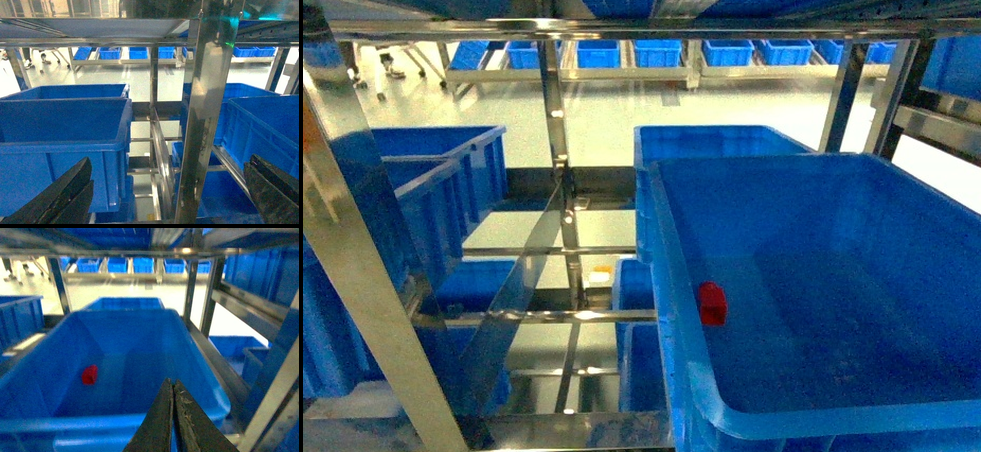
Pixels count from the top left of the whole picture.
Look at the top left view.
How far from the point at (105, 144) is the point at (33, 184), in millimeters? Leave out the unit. 172
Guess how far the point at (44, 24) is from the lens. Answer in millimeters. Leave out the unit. 241
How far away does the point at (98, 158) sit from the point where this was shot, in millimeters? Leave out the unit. 348
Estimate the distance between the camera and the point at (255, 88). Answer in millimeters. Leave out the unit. 913
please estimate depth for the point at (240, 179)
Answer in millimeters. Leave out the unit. 545
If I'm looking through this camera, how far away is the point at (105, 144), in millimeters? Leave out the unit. 331
